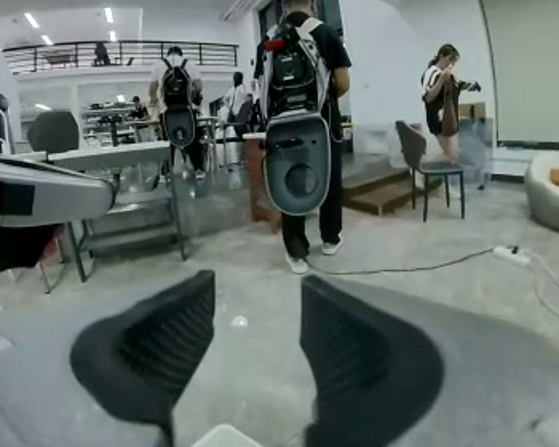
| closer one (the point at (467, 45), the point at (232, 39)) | the point at (467, 45) |
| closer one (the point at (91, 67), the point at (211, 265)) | the point at (211, 265) |
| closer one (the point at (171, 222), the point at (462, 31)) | the point at (171, 222) |
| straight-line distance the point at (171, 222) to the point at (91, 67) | 6.75m |
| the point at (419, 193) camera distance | 2.53m |
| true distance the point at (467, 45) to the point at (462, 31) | 0.22m |
